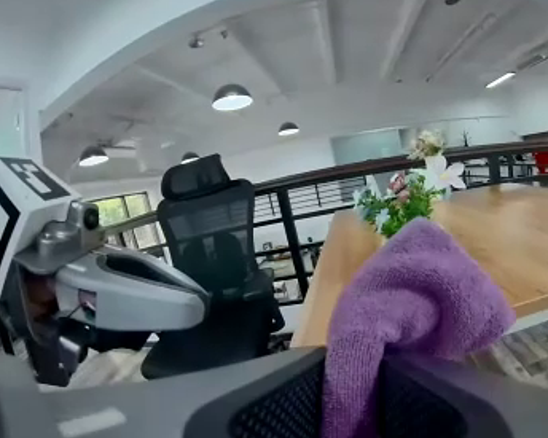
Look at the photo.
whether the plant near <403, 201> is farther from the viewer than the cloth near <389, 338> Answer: Yes
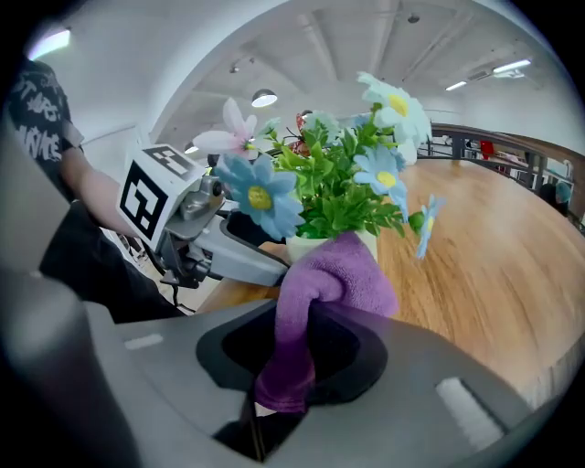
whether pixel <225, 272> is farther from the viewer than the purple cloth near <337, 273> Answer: Yes
